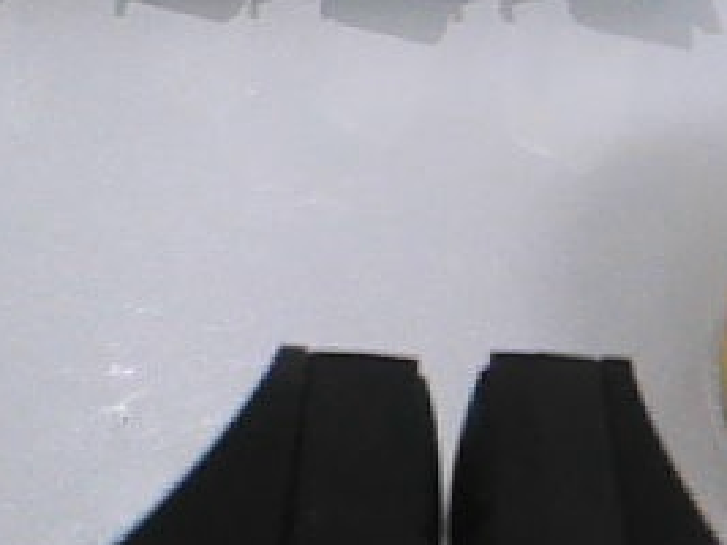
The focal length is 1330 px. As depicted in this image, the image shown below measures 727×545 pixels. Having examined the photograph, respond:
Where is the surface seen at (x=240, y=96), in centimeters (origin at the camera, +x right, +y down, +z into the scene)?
(-5.3, -7.7, 58.2)

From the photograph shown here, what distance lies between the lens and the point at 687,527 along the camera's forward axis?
0.093 m

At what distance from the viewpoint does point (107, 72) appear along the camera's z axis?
0.592 metres

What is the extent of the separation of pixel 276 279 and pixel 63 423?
94 millimetres

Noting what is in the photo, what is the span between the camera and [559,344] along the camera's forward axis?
0.477m

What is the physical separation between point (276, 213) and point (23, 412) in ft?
0.413

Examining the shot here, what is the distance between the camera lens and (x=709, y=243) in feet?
1.690

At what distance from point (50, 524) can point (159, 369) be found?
66 mm

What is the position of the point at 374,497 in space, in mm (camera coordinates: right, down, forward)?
(1, 16, 95)

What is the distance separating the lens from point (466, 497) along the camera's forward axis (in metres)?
0.101

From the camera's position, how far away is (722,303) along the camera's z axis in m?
0.492

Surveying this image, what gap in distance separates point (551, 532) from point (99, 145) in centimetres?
48.5

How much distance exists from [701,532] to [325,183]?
451 millimetres

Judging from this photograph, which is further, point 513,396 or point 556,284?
point 556,284

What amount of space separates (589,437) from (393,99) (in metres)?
0.487

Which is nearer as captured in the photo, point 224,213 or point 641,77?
point 224,213

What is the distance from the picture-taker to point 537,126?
568 mm

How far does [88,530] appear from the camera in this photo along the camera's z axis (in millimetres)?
422

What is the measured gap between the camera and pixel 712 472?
0.435 meters

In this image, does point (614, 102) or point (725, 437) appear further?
point (614, 102)

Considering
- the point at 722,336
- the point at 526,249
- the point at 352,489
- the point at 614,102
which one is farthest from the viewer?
the point at 614,102

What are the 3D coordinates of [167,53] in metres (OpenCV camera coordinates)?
(-0.089, -0.099, 0.605)

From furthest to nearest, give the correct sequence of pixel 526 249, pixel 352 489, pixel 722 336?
pixel 526 249 → pixel 722 336 → pixel 352 489
